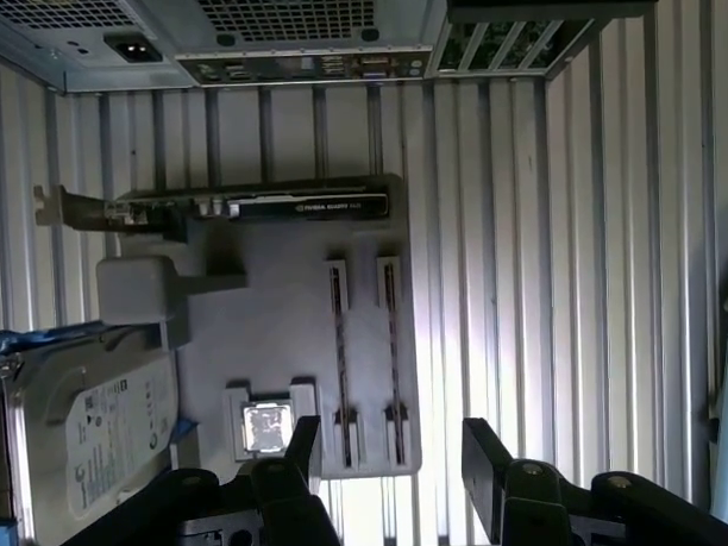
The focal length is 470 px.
| the ram near (338, 351) distance from viewpoint | 33.1 cm. |
| the table near (598, 231) distance from viewpoint | 33.8 cm. |
| the point at (23, 401) distance from viewpoint | 19.3 cm. |
| the grey tray near (264, 289) distance from viewpoint | 33.2 cm. |
| the point at (656, 397) distance from viewpoint | 34.0 cm. |
| the point at (48, 205) distance from viewpoint | 21.2 cm. |
